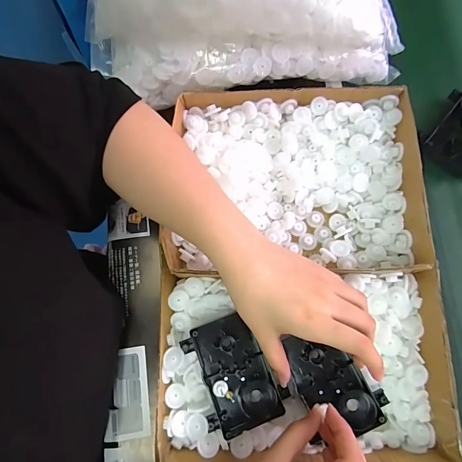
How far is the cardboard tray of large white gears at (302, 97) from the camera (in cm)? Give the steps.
Opposite edges: (160, 228), (430, 228)
True size ≈ 30.1 cm
Apparent size = 430 - 160 = 270 px
Focal length ≈ 330 px
Distance from the camera = focal length × true size / apparent size = 330 × 30.1 / 270 = 36.8 cm
